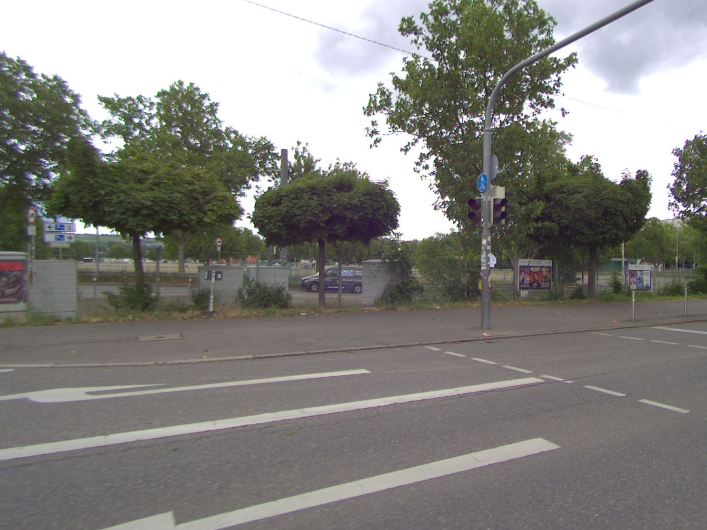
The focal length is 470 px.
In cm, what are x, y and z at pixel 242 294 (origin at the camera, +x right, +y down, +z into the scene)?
(-290, 75, 1252)

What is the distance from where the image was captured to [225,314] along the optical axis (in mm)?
11293

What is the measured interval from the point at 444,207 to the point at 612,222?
6.51 metres

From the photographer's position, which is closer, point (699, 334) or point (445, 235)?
point (699, 334)

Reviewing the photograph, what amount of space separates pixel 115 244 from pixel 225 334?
4.33m

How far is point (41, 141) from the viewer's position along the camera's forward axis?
3114cm

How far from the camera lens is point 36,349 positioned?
7460 millimetres

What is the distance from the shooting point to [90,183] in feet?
33.9

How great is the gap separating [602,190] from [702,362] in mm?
10862

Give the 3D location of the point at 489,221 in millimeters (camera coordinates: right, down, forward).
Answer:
(3189, -975, 10777)

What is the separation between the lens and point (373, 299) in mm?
14013

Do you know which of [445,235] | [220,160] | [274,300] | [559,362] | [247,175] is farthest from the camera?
[445,235]

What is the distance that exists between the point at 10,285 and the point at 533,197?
592 inches

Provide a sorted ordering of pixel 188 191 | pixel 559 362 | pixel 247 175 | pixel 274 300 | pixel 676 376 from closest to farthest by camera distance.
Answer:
pixel 676 376
pixel 559 362
pixel 188 191
pixel 274 300
pixel 247 175

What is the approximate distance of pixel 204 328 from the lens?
9349mm

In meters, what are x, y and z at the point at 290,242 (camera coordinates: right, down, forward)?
(-1.92, -0.66, 14.63)

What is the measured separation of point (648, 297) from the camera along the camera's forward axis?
64.1 ft

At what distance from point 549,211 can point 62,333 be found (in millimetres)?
15532

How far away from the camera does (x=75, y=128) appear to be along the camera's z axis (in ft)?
34.5

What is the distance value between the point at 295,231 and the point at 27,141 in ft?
89.6

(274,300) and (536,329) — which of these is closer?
(536,329)

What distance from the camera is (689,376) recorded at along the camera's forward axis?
20.3 ft

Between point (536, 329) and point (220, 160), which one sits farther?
point (220, 160)
